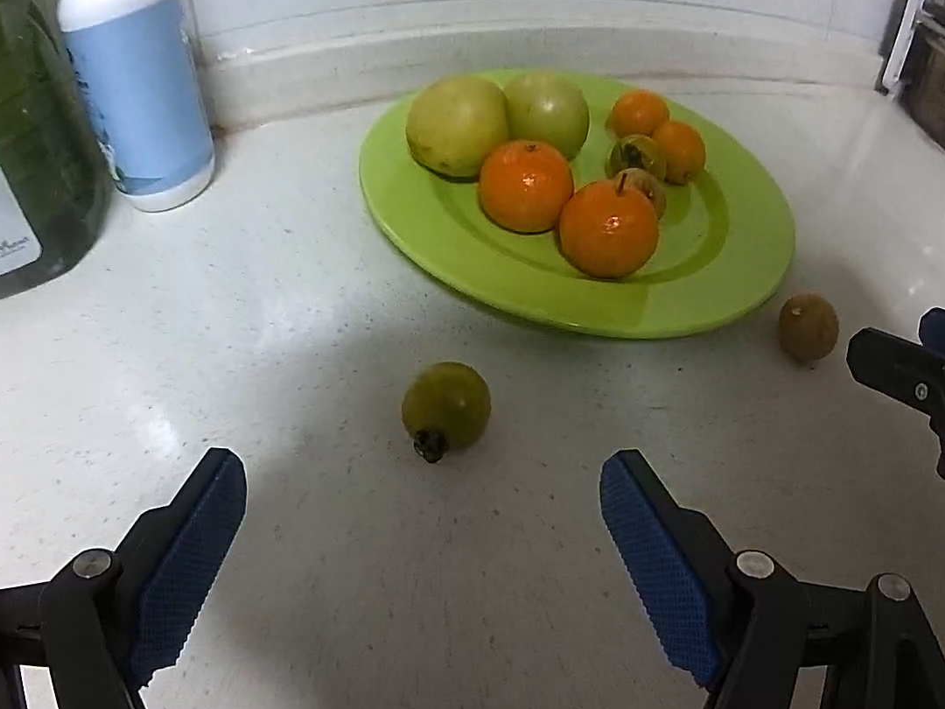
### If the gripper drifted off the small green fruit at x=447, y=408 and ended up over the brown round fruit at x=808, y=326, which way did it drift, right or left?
Right

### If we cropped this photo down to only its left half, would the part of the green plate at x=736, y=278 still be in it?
No

